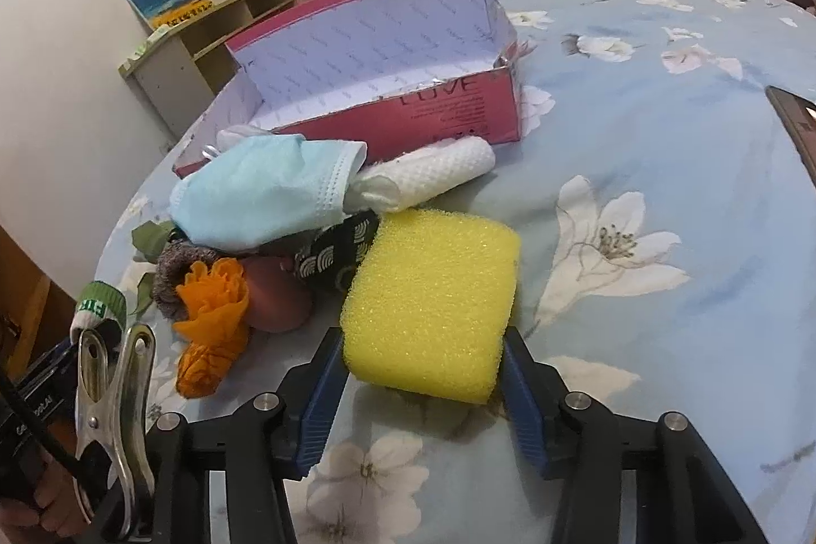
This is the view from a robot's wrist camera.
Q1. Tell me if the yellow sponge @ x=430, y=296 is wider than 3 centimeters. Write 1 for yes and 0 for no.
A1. 1

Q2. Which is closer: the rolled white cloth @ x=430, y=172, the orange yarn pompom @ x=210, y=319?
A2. the orange yarn pompom

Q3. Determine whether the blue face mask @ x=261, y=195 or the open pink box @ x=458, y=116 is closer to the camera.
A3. the blue face mask

